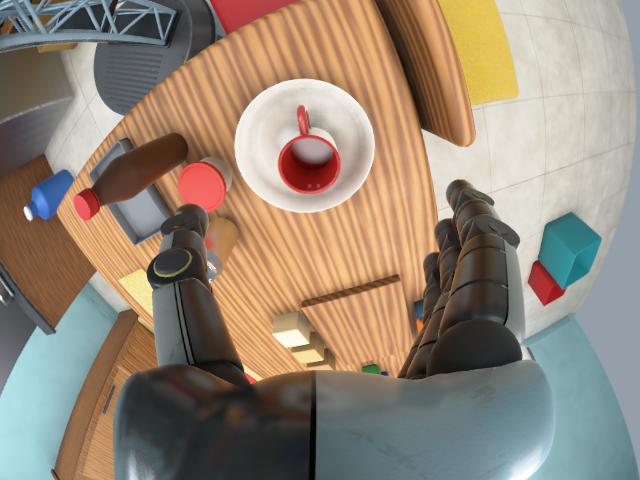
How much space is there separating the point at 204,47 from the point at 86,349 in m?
2.757

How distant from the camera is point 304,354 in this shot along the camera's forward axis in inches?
23.26

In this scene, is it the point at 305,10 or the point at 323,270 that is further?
the point at 323,270

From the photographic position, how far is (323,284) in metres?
0.520

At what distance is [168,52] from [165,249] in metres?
0.909

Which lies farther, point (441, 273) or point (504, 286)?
point (441, 273)

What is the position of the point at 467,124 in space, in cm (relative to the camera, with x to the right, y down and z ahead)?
(19.2, -15.1, 24.8)

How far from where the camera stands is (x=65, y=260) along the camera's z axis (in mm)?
1058

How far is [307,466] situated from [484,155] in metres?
1.424

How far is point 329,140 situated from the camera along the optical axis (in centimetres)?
27.2

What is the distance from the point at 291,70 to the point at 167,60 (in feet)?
2.245

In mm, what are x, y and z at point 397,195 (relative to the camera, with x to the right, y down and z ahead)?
(134, -77, 397)

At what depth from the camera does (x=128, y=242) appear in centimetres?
46.3

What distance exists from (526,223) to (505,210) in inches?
11.22

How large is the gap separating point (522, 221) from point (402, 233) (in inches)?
58.31

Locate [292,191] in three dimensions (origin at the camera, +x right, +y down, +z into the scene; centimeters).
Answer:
(-4.3, -7.6, 37.1)

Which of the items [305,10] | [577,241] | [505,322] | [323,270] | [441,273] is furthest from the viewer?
[577,241]

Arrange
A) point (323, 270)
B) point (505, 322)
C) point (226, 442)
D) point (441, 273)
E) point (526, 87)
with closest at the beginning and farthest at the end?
point (226, 442) < point (505, 322) < point (441, 273) < point (323, 270) < point (526, 87)

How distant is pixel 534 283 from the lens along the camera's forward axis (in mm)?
1470

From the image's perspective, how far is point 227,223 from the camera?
16.00 inches

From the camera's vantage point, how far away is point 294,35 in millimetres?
253

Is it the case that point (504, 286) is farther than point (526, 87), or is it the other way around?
point (526, 87)

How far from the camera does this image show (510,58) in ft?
1.301
